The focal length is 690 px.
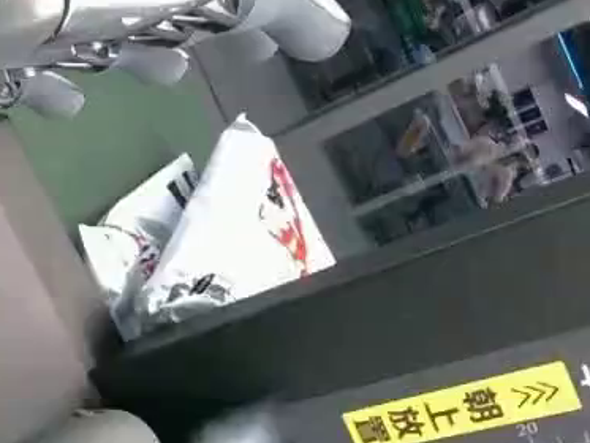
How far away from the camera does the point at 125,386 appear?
32.2 centimetres

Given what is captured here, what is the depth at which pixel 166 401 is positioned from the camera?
31.7 cm

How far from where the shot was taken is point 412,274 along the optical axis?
27.7 centimetres

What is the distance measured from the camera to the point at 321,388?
0.974 ft

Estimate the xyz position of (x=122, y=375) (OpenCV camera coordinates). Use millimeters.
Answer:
(-83, 75, 321)

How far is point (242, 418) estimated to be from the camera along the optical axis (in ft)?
1.013

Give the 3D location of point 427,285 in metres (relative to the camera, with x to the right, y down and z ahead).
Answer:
(0.048, 0.025, 0.276)

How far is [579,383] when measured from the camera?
27.2 centimetres

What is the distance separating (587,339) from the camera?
0.268 m

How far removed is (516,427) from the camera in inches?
11.10

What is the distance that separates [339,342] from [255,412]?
0.053 m

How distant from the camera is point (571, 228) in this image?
26.1 cm

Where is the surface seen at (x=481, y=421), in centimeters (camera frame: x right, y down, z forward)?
(7.0, 7.8, 28.4)
